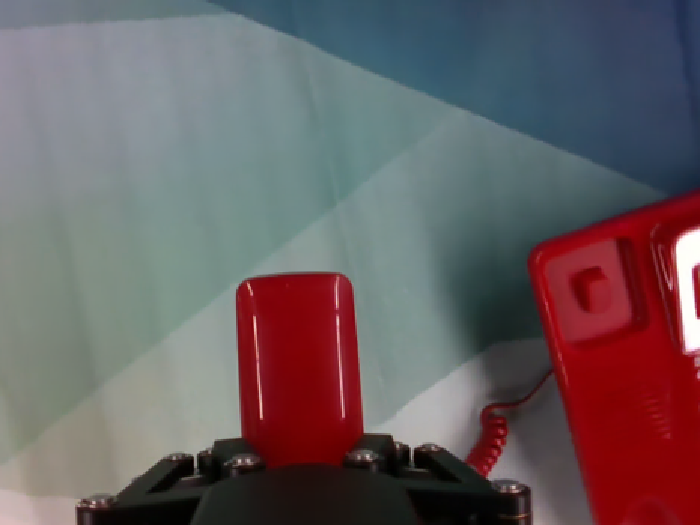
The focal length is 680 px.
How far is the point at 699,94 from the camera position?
1.335 ft

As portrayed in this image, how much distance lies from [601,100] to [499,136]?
2.43 inches

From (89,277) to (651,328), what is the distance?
306 millimetres

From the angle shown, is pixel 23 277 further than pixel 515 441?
No

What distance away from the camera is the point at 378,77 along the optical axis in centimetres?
38.5

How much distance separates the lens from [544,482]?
1.385 ft

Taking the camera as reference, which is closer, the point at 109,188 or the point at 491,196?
the point at 109,188

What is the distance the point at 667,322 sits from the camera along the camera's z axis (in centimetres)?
36.5

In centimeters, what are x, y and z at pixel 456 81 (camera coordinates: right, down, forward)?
(6.0, -10.2, 39.1)

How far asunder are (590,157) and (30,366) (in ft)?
1.13

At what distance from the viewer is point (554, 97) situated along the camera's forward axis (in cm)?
39.8

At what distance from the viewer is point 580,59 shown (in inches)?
15.63

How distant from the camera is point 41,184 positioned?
0.37 m

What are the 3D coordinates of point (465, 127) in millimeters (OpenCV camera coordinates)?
(66, -77, 394)

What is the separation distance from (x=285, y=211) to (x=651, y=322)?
204 mm

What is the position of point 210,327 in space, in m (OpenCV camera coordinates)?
(-0.081, 0.038, 0.390)

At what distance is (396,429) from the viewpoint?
409 millimetres

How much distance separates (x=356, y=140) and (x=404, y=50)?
0.184ft

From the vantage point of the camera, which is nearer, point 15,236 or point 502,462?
point 15,236

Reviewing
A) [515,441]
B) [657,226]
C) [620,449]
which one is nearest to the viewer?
[657,226]

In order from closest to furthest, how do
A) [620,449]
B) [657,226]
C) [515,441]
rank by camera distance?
1. [657,226]
2. [620,449]
3. [515,441]

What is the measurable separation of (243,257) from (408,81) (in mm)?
137

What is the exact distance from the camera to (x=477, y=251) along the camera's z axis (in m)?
0.40
